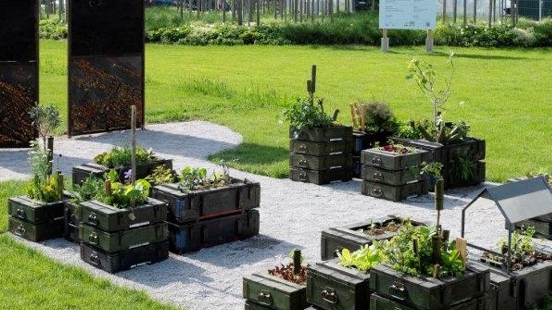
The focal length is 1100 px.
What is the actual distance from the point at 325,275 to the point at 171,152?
763 centimetres

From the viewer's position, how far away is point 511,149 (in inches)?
572

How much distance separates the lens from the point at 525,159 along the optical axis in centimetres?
1380

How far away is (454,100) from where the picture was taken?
19.7m

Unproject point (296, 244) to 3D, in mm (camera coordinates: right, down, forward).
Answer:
(193, 817, 10071)

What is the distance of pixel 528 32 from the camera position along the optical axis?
34.7 meters

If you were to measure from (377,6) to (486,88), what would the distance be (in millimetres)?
21532

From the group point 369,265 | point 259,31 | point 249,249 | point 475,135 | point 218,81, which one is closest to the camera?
point 369,265

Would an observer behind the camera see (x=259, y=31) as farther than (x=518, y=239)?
Yes

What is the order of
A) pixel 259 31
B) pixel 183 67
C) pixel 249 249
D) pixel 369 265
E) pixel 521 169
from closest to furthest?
pixel 369 265
pixel 249 249
pixel 521 169
pixel 183 67
pixel 259 31

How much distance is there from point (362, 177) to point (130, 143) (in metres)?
4.77

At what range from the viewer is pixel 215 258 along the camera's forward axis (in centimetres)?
971

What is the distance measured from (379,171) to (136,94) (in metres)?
6.10

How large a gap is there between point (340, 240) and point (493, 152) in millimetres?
6700

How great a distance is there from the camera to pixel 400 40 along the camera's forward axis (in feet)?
115

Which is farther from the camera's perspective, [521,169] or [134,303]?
[521,169]

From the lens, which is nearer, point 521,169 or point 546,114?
point 521,169

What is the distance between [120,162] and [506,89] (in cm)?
1242

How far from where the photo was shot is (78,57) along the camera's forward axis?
16.3m

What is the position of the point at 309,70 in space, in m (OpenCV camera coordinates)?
(0.79, -2.02, 26.29)

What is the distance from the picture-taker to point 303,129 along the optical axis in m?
12.7

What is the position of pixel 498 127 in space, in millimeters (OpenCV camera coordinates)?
(3379, -417, 16502)

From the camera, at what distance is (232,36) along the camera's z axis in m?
37.0
